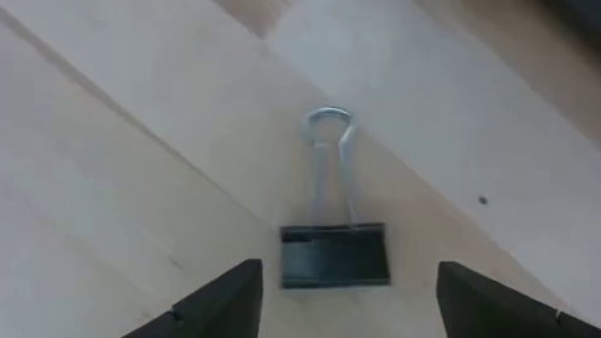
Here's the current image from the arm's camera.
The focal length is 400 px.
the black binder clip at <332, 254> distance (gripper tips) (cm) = 1.6
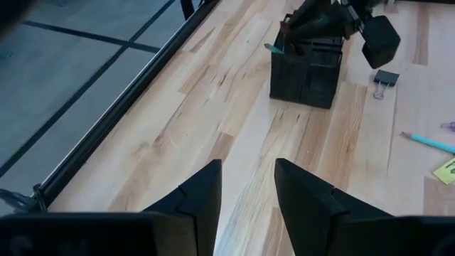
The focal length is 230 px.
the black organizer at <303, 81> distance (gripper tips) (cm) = 29.3
